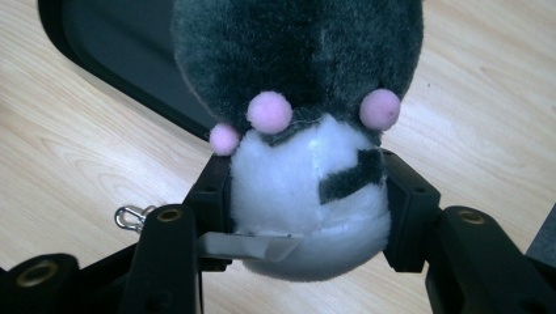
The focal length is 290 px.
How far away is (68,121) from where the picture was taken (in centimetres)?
30.1

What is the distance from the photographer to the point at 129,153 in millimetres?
295

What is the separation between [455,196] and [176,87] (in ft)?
0.976

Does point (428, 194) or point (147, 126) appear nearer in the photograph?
point (428, 194)

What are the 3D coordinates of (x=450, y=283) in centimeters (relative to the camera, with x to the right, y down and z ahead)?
(3.8, 2.8, 6.2)

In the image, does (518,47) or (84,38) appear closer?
(518,47)

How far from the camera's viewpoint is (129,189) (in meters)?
0.294

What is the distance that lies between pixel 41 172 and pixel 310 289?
1.005ft

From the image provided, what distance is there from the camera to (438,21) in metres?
0.279

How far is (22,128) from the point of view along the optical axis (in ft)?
0.996

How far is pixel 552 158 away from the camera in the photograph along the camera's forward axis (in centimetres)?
26.8

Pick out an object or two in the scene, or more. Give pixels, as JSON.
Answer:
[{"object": "grey-and-white plush toy", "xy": [302, 131]}]

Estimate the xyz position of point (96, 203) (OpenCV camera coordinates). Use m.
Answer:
(-0.189, 0.049, 0.296)

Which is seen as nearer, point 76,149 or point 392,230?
point 392,230

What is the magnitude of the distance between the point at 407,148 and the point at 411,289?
0.449ft

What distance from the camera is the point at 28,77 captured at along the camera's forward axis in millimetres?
305

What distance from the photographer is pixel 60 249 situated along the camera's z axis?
0.973ft

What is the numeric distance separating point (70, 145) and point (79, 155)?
0.047ft
